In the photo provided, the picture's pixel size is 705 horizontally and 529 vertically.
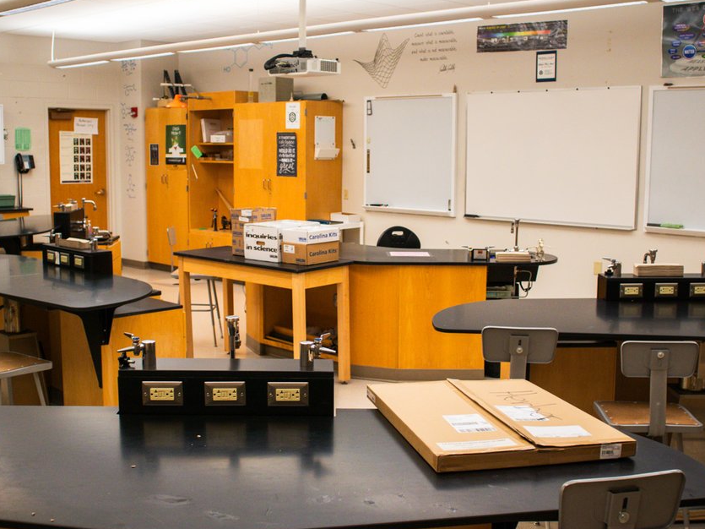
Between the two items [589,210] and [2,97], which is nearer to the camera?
[589,210]

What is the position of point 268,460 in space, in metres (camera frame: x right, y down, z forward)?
(-0.22, 0.52, 2.14)

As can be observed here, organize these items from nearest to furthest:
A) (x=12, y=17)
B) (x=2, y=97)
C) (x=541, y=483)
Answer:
1. (x=541, y=483)
2. (x=12, y=17)
3. (x=2, y=97)

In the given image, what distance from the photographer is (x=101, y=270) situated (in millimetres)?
5245

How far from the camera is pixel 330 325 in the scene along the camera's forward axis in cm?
643

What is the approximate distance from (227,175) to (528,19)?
494 centimetres

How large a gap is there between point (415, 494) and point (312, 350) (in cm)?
69

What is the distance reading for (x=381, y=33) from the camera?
8886mm

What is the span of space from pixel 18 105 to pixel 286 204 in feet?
12.9

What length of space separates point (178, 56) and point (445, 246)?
17.1 feet

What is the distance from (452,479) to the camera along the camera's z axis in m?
2.03

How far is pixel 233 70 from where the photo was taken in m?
10.9

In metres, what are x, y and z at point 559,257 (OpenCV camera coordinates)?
(1.99, -0.07, 7.88)

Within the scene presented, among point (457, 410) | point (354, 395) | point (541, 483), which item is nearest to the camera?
point (541, 483)

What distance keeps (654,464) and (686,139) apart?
5.42m

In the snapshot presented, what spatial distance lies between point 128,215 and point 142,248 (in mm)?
524

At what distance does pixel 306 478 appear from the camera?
202 centimetres

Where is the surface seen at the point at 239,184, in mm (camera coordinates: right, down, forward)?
(-1405, -988, 10026)

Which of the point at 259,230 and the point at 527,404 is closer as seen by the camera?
the point at 527,404

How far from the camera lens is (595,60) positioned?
742 cm

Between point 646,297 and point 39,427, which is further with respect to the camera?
point 646,297

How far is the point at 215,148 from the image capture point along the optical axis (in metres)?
10.9

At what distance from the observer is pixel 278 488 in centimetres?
195
